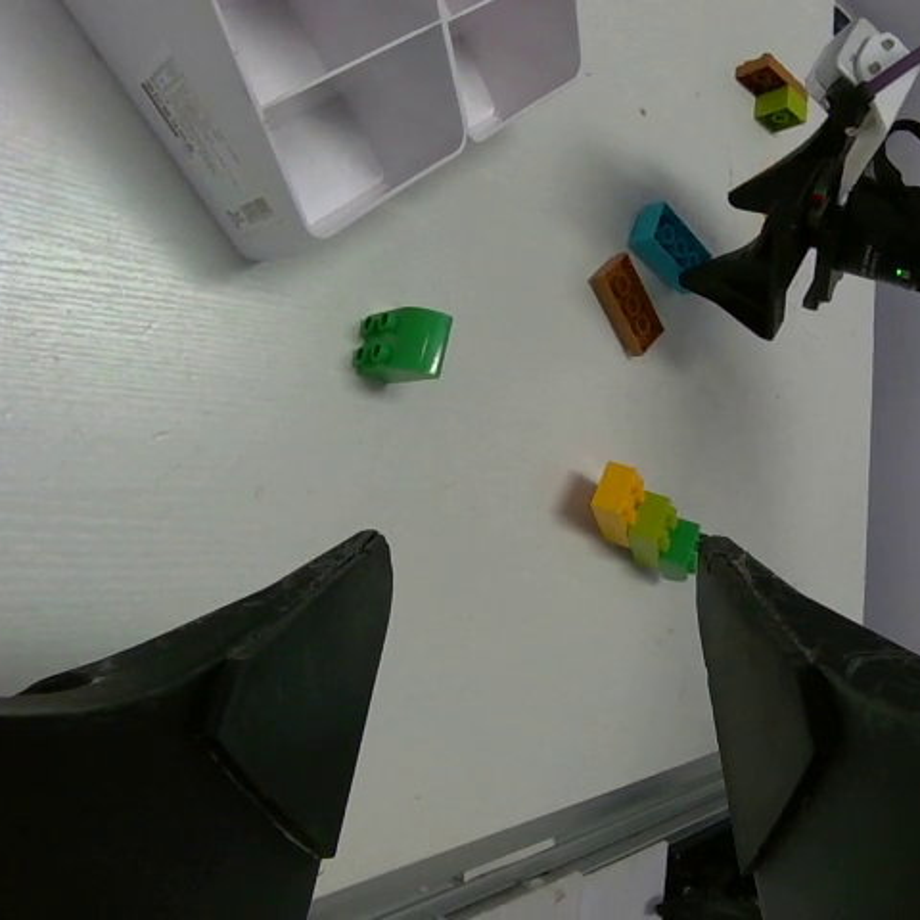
**Question:** If the arm carries something sideways from the green brick near x=405, y=340 to the orange brick near x=618, y=288, which direction does it move across the picture, right or left? Return JSON.
**Answer:** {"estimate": "right"}

**Question:** When the orange brick near x=618, y=288 is dragged toward the photo's centre, which side of it trails, right or left? Return JSON.
**Answer:** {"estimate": "right"}

**Question:** Is the gripper's left side, from the camera's view, the side facing the green brick near x=405, y=340? Return JSON.
**Answer:** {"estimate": "yes"}

